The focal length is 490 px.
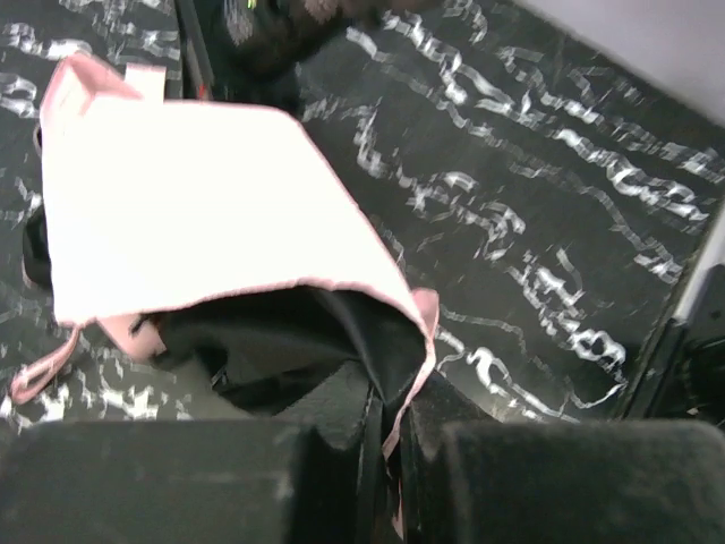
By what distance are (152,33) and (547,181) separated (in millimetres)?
364

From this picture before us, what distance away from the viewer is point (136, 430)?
0.035 metres

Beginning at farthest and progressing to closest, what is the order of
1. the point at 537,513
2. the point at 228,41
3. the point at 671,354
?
the point at 671,354 > the point at 228,41 > the point at 537,513

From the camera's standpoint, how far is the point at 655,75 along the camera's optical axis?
0.459 meters

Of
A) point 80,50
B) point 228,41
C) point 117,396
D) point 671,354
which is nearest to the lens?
point 228,41

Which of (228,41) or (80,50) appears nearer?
(228,41)

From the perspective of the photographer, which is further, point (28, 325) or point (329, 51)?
point (329, 51)

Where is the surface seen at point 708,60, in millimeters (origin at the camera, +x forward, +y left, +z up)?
(444, -333, 203)

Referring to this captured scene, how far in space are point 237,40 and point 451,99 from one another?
20.5 cm

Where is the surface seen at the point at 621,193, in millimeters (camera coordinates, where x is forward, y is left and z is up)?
(409, -225, 69)

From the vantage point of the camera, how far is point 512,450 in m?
0.032

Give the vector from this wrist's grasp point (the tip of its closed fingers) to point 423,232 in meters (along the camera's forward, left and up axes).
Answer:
(0.236, -0.039, 0.050)

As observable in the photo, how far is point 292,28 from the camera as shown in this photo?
0.919ft

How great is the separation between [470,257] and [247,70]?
20.5 centimetres

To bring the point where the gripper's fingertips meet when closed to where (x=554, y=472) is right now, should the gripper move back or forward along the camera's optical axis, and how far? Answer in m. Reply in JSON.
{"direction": "back", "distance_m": 0.118}

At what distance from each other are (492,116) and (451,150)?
54 mm

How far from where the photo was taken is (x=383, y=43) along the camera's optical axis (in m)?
0.448

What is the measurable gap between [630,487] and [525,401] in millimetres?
340

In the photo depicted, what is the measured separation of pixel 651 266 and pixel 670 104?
17.6cm

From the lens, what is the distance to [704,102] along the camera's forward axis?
0.456 metres

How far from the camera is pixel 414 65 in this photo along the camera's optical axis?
442mm

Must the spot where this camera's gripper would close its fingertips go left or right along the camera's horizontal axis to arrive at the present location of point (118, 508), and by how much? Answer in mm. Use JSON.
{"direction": "left", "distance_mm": 24}

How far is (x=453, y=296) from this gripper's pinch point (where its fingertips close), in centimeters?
22.8

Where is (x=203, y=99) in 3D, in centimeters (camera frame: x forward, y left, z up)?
(30.1, 9.5, 10.3)

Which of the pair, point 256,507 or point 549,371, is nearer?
point 256,507

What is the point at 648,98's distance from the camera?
44.6 cm

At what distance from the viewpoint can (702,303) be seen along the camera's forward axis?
37.4 cm
